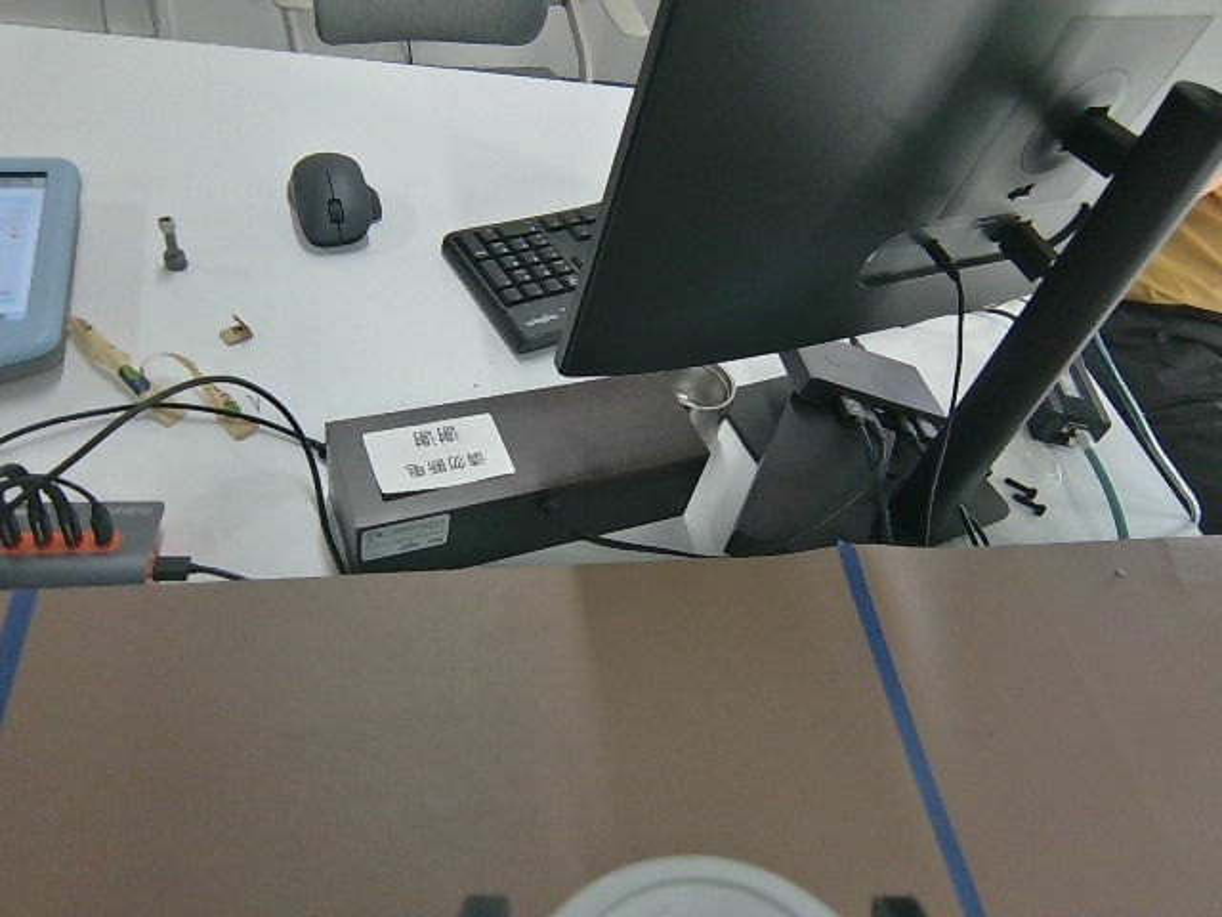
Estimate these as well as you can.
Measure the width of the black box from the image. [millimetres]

Just about 101 millimeters.

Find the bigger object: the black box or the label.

Larger one: the black box.

